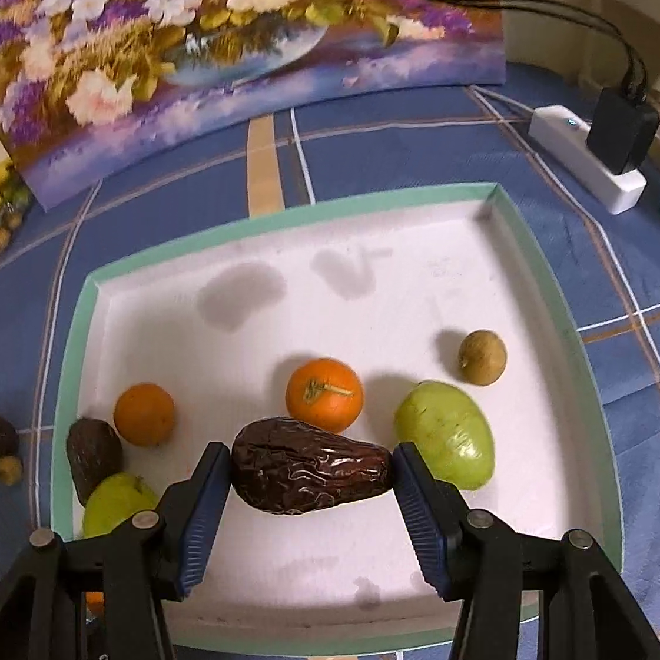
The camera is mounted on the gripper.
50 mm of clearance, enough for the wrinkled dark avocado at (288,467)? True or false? True.
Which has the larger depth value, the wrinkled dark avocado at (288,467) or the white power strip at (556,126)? white power strip
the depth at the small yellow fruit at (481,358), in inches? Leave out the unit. 6.1
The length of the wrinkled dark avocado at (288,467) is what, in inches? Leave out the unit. 2.0
